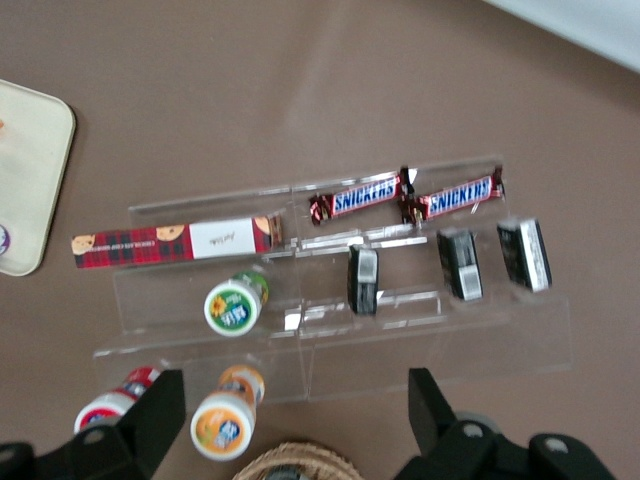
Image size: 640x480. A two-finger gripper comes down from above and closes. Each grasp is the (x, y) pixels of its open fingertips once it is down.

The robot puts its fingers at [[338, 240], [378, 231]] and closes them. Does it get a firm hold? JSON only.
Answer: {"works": false, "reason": "slips"}

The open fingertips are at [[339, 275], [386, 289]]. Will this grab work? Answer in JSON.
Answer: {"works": true}

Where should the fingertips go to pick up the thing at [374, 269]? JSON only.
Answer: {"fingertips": [[340, 279], [384, 279]]}

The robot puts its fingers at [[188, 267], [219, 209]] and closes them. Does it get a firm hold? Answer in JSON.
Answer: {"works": true}

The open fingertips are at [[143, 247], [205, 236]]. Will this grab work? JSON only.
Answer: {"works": false, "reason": "too_narrow"}

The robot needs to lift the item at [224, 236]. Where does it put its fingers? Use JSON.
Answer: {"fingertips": [[178, 216], [184, 266]]}

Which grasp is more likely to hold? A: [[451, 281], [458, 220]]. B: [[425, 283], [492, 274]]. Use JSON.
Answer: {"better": "B", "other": "finger_hits_object"}

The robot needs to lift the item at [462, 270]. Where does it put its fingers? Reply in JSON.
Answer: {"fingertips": [[427, 262], [486, 263]]}

